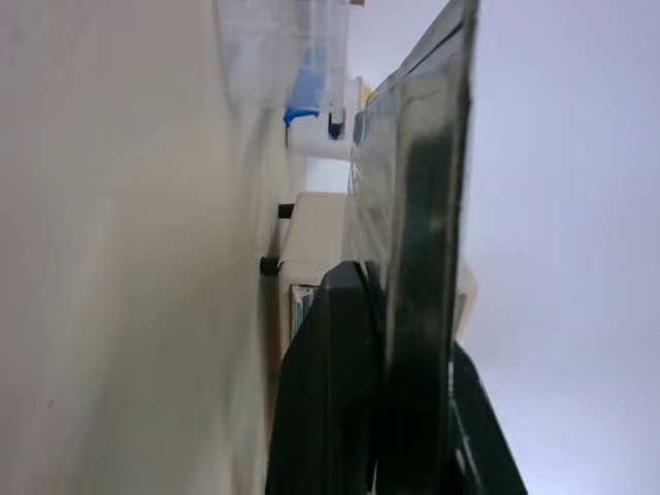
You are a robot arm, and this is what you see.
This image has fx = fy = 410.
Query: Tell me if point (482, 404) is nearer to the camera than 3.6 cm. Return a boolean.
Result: False
